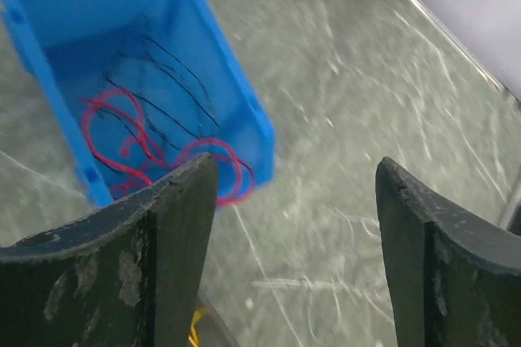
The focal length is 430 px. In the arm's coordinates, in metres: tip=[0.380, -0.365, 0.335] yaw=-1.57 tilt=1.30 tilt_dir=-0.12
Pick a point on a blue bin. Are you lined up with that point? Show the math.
Blue bin: at (108, 17)
Going straight down, the gripper lands at: (174, 241)
Gap right in the image ~ -0.097 m
Gap up in the image ~ 0.209 m
Image right, in the arm's axes = (cos(yaw), sin(yaw)) = (cos(-1.57), sin(-1.57)) = (0.001, -1.000)
Image up, in the arm's axes = (-sin(yaw), cos(yaw)) = (1.000, 0.001)
Move = gap right * image right + gap up * image up = -0.097 * (0.001, -1.000) + 0.209 * (1.000, 0.001) = (0.209, 0.097) m
New position = tip + move = (0.380, -0.365) + (0.209, 0.097) = (0.589, -0.268) m
Distance to move = sqrt(0.209**2 + 0.097**2) = 0.230 m
Lined up (within 0.02 m)? 0.230 >= 0.02, so no
